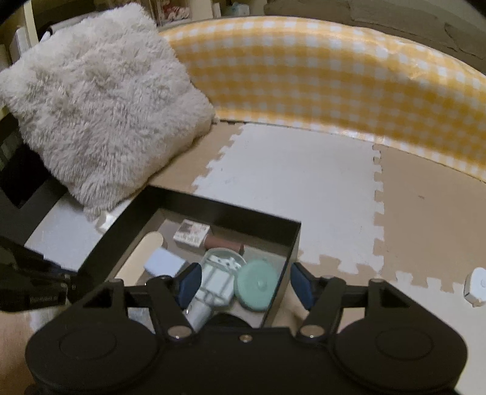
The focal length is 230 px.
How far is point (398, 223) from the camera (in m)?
0.265
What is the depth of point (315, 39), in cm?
28.1
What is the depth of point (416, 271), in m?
0.214
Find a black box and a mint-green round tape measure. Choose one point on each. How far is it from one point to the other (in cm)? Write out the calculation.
Black box: pixel (213, 210), depth ≈ 24.7 cm
Mint-green round tape measure: pixel (258, 286), depth ≈ 20.8 cm
Offset in the image plane ≈ 8.7 cm
Depth offset = 24.7 − 20.8 = 3.9 cm
Straight-line distance = √(offset in the image plane² + depth offset²) = √(8.7² + 3.9²) = 9.5 cm
